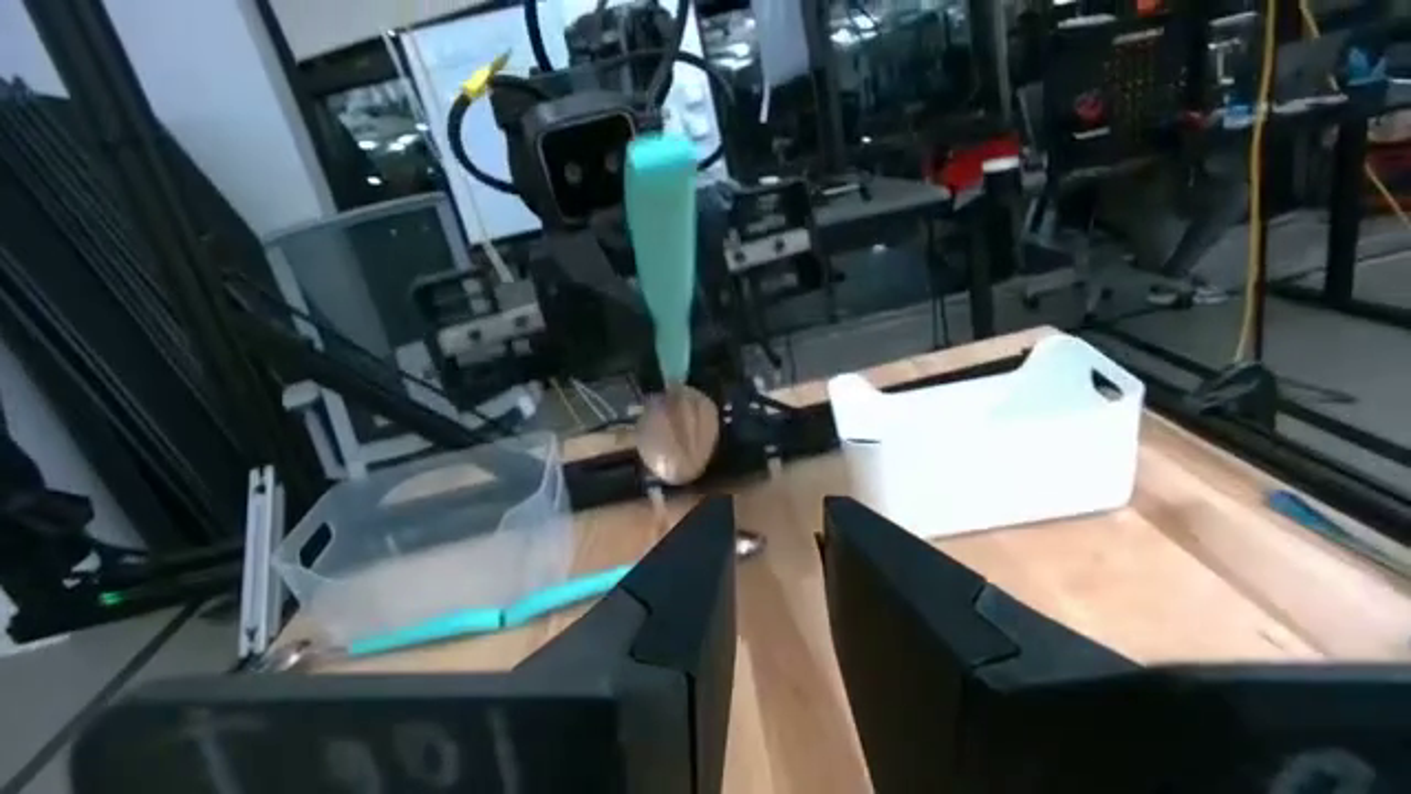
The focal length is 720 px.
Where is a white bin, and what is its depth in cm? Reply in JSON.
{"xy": [997, 451], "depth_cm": 45.6}
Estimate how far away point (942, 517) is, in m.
0.48
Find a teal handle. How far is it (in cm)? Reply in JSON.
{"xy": [658, 184], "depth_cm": 19.6}
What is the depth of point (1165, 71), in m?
1.98
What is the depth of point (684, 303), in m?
0.24
